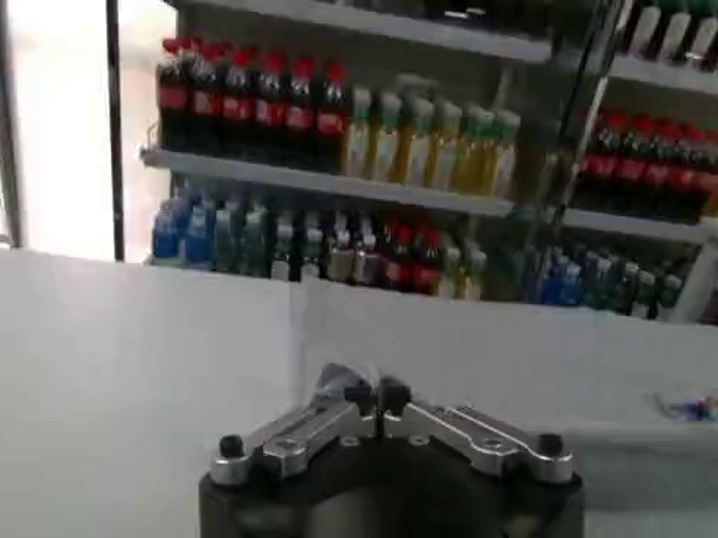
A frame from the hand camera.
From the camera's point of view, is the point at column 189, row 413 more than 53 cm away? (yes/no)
No
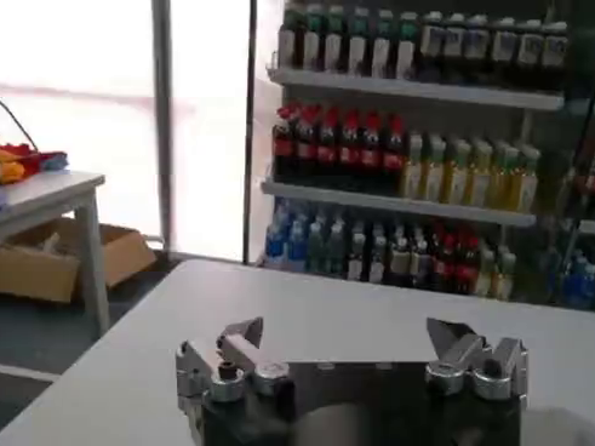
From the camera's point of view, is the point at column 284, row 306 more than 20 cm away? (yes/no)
Yes
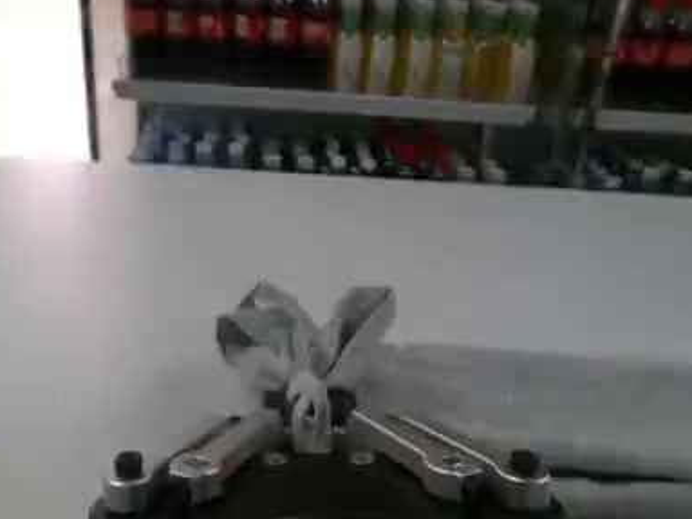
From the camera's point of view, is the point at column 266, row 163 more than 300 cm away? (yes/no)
No
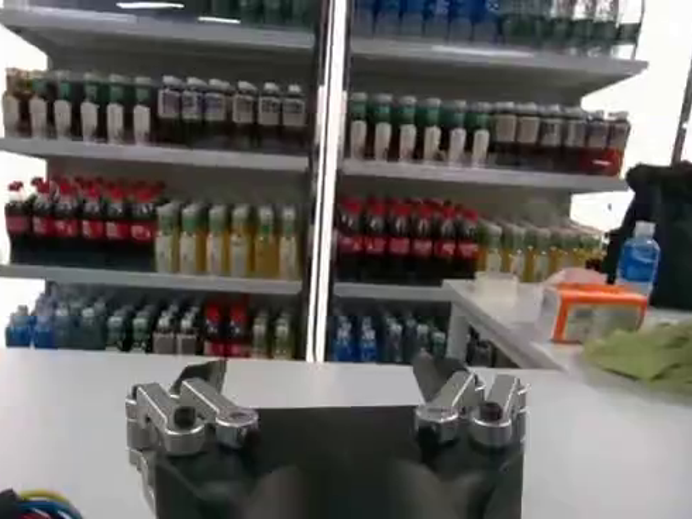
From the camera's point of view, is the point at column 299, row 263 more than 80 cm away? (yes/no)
Yes
